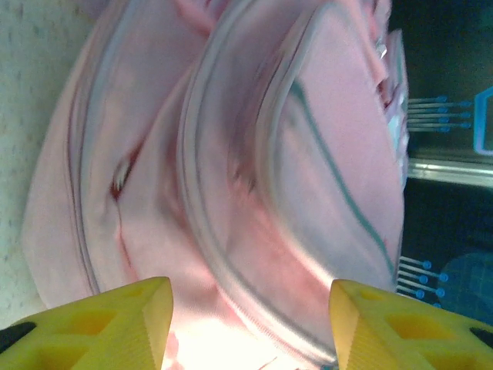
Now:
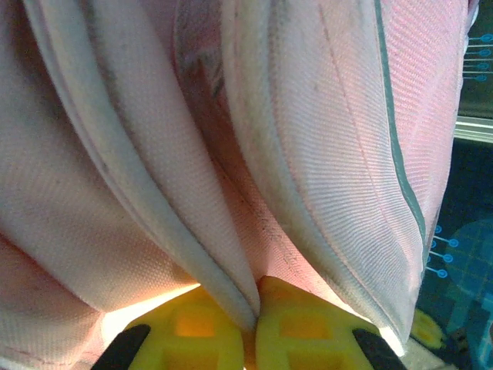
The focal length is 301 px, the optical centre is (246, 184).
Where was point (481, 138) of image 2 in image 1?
[455, 179]
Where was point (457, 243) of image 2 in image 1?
[447, 277]
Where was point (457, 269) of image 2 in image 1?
[449, 302]
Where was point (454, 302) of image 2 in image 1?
hidden
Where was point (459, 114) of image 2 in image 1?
[433, 159]
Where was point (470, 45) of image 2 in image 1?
[427, 104]
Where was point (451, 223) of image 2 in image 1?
[439, 259]
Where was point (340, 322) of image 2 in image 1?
on the gripper
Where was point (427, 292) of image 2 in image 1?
hidden
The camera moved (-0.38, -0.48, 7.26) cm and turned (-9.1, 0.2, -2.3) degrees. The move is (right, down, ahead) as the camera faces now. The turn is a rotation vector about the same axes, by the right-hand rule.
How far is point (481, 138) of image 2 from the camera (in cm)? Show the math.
Same point in image 1: (455, 179)
Lens distortion: small
Corrected for the turn = (455, 179) rotated by (9.1, -0.2, 2.3) degrees = (457, 139)
Disparity in x = 457 − 481 = -24 px
Pixels from centre = 457 − 246 = 211 px
Depth = (focal length × move right − pixels from centre × move ahead) ÷ disparity = (301 × (-0.38) − 211 × 7.26) ÷ (-24) = (-114.38 − 1531.86) ÷ (-24) = -1646.24 ÷ (-24) = 68.6 cm
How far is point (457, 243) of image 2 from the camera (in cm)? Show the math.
Same point in image 1: (447, 277)
Lens distortion: small
Corrected for the turn = (447, 277) rotated by (9.1, -0.2, 2.3) degrees = (435, 234)
Disparity in x = 435 − 457 = -22 px
Pixels from centre = 435 − 246 = 189 px
Depth = (focal length × move right − pixels from centre × move ahead) ÷ disparity = (301 × (-0.38) − 189 × 7.26) ÷ (-22) = (-114.38 − 1372.14) ÷ (-22) = -1486.52 ÷ (-22) = 67.6 cm
